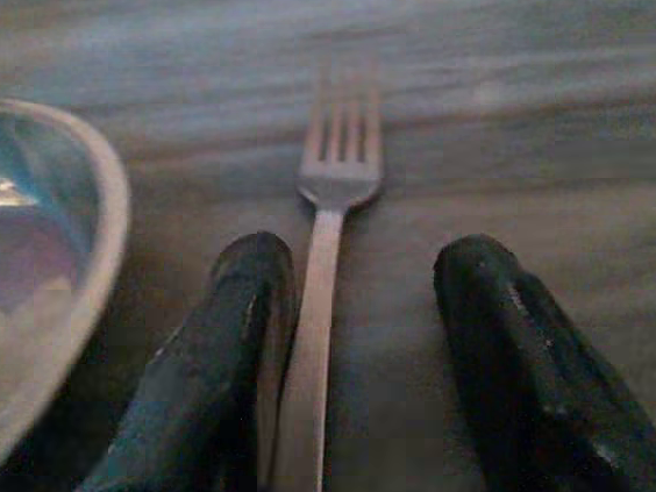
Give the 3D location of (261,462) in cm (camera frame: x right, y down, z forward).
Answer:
(-0.9, 3.1, 6.8)

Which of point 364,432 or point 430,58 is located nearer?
point 364,432

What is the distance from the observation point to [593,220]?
0.387ft

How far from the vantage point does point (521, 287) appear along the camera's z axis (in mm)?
76

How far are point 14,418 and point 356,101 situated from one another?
0.432 feet

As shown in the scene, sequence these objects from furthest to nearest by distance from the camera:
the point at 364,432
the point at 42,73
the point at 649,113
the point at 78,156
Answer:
the point at 42,73 > the point at 649,113 > the point at 78,156 > the point at 364,432

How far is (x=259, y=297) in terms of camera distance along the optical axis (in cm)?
7.3

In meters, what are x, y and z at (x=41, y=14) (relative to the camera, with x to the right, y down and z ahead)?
(-0.155, -0.125, 0.249)

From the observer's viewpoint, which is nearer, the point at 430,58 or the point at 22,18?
the point at 430,58

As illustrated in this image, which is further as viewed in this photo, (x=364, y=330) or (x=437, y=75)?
(x=437, y=75)

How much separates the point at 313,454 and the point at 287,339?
0.069 ft

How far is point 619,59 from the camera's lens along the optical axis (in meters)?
0.168

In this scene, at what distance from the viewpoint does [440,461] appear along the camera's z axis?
0.268ft

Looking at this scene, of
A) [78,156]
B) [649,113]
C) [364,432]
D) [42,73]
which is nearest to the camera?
[364,432]

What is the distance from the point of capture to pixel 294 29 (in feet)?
0.679

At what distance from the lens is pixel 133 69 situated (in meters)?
0.196

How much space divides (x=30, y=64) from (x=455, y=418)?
0.750ft

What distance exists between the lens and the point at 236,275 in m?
0.078

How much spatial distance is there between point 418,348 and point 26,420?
6.7 centimetres

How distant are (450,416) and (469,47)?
0.151 meters

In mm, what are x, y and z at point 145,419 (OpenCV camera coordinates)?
(-21, 20, 56)

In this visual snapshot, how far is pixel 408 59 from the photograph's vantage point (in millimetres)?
180
